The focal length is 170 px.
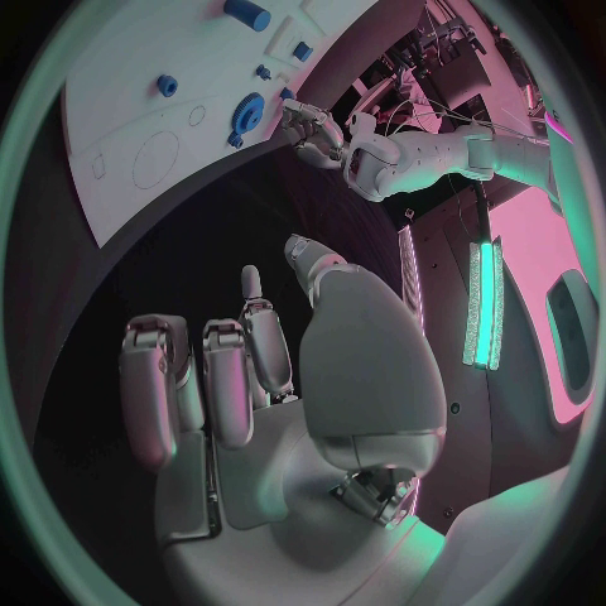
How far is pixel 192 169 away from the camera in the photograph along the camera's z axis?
0.195 meters

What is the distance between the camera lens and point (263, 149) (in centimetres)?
37.8

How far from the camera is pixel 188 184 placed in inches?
8.96

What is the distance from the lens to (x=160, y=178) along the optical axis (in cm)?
14.7

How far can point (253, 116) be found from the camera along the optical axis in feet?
0.629

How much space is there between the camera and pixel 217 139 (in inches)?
7.61

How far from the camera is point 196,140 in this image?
158mm

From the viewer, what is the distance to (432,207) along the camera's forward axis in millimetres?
2232
